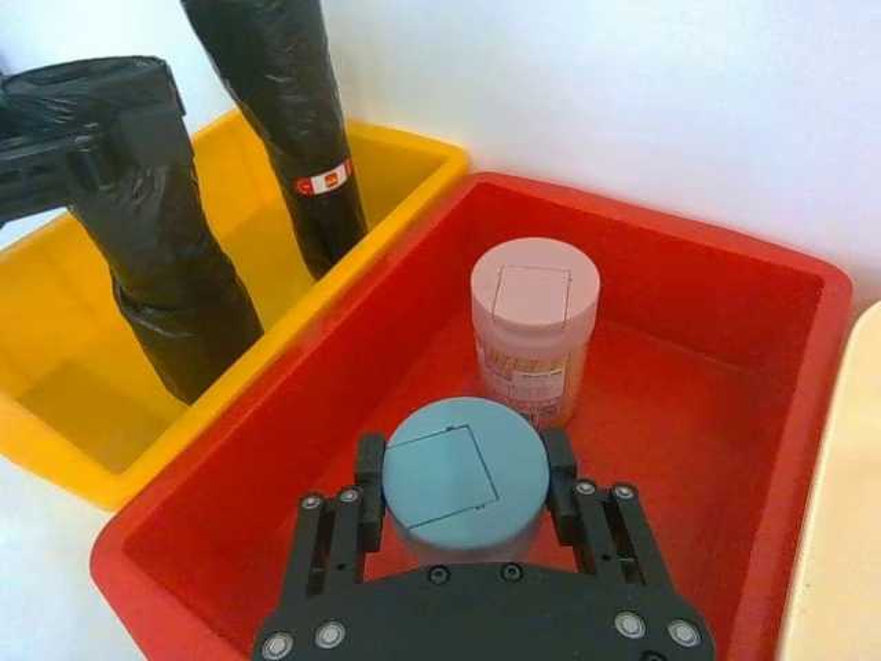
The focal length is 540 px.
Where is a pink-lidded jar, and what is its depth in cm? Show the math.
Location: (534, 324)
Endpoints: (473, 322), (589, 337)
Size in the image = √((589 - 473)² + (337 - 322)²) = 117 px
Physical size ≈ 4.5 cm
Distance = focal length · physical size / size in the image = 540 · 4.5 / 117 = 20.8 cm
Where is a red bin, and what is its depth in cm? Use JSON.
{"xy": [716, 360], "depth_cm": 26.8}
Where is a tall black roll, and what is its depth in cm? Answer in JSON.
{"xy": [281, 98], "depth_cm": 24.3}
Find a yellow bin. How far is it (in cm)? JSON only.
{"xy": [399, 160], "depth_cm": 32.6}
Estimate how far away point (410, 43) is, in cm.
28.6
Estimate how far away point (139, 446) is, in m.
0.268
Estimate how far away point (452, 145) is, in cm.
31.3
